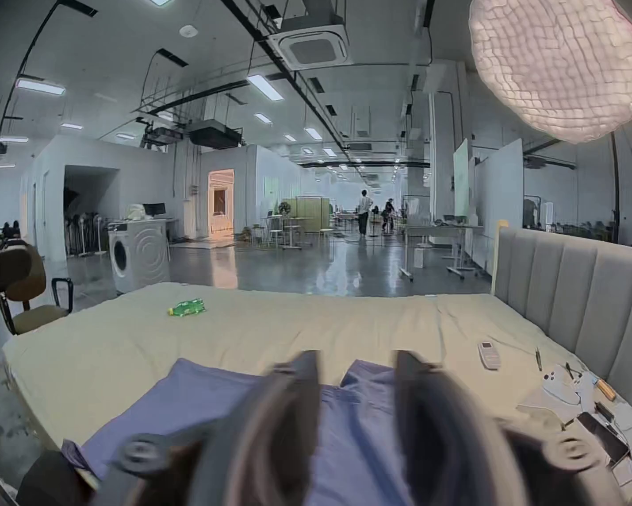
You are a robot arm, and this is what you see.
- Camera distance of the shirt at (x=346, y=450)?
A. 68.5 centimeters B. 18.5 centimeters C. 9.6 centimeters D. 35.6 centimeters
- D. 35.6 centimeters
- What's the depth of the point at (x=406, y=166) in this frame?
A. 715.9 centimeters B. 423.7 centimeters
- A. 715.9 centimeters
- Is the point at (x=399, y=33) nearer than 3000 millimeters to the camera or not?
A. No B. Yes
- A. No
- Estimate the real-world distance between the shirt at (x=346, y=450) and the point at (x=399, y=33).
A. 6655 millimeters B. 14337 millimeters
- A. 6655 millimeters
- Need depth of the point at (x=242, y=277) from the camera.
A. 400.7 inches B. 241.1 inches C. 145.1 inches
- C. 145.1 inches
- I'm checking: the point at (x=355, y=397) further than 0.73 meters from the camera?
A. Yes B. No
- B. No
